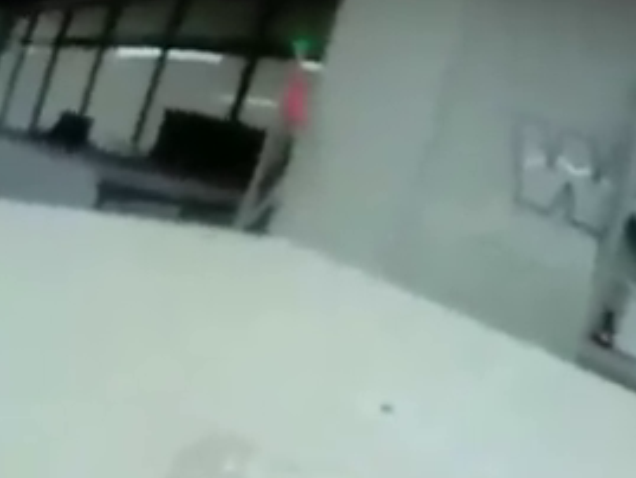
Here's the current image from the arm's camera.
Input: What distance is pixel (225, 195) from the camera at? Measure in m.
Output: Approximately 2.635 meters.
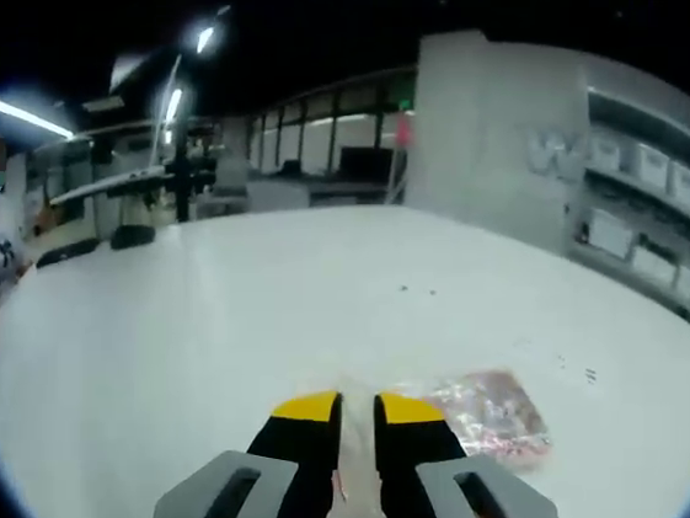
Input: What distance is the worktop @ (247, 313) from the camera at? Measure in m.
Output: Approximately 0.223 meters.
